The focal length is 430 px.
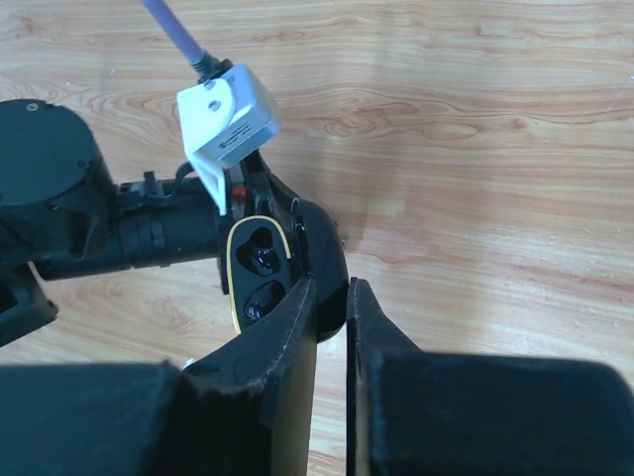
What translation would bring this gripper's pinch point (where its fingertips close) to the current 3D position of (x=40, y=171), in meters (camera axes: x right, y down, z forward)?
(-0.130, -0.048, 0.051)

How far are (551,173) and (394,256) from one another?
0.138 m

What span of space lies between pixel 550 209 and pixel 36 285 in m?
0.347

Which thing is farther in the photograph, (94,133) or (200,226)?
(94,133)

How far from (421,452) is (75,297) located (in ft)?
1.770

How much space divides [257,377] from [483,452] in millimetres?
47

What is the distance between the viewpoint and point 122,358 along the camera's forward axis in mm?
466

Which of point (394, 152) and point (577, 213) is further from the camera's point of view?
point (394, 152)

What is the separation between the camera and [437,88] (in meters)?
0.344

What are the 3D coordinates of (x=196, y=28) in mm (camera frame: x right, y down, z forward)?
(-120, -210, 431)

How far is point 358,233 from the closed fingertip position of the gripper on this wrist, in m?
0.223

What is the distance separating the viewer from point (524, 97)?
1.047 feet

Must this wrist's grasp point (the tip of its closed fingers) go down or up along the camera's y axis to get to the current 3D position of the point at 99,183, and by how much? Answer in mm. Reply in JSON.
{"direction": "up", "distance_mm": 44}

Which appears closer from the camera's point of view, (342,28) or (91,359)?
(342,28)

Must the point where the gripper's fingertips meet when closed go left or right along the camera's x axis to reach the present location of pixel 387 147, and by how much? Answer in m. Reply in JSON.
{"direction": "right", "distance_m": 0.057}

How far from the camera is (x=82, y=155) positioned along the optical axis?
20.7 cm

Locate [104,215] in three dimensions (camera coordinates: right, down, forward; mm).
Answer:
(-117, -12, 242)

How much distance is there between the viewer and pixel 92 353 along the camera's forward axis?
482mm

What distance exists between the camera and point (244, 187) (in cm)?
24.9

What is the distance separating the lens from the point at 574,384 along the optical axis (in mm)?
32

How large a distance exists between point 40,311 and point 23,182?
89mm

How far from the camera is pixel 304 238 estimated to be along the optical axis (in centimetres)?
14.4

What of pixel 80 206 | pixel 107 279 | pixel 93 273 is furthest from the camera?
pixel 107 279

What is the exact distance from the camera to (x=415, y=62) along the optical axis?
1.150 feet

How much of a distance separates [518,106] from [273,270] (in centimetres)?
26.5

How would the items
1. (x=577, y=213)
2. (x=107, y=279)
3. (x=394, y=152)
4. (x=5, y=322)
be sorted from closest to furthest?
(x=5, y=322)
(x=577, y=213)
(x=394, y=152)
(x=107, y=279)

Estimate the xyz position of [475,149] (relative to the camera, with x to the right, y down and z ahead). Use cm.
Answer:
(12.8, -7.1, 33.3)
